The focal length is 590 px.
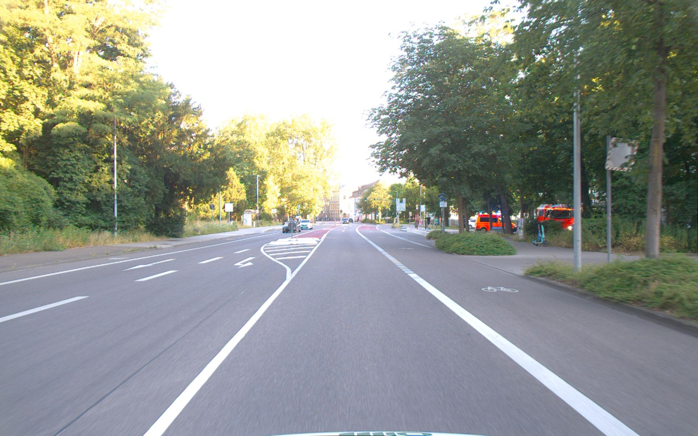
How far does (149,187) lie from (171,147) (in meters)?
5.11

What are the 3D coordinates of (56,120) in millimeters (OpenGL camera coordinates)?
(-16953, 5122, -33427)

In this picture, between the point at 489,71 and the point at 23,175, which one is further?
the point at 23,175

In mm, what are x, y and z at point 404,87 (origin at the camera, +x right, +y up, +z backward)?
(2521, 6193, -29928)

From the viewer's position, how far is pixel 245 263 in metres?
19.9

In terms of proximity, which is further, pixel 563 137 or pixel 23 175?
pixel 563 137

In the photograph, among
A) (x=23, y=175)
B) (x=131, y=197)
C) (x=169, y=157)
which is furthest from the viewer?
(x=169, y=157)

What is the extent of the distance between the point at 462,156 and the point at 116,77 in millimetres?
20098

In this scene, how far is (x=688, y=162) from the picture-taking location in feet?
92.9

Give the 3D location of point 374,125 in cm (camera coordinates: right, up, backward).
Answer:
(106, 458, -3157)

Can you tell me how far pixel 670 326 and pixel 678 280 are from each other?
5.15 feet

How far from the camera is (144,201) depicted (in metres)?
39.4

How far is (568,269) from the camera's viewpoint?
48.2 ft

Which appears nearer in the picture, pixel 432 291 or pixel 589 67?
pixel 589 67

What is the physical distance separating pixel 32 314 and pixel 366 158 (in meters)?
22.9

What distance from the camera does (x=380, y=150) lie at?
100 ft

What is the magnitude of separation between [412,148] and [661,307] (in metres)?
21.8

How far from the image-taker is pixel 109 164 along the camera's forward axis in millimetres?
37323

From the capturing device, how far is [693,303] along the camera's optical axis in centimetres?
896

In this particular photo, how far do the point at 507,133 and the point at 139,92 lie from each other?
68.0ft

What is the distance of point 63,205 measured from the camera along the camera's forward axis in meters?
34.8

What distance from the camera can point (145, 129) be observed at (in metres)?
40.4

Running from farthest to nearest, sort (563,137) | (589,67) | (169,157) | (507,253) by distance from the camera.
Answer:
1. (169,157)
2. (563,137)
3. (507,253)
4. (589,67)
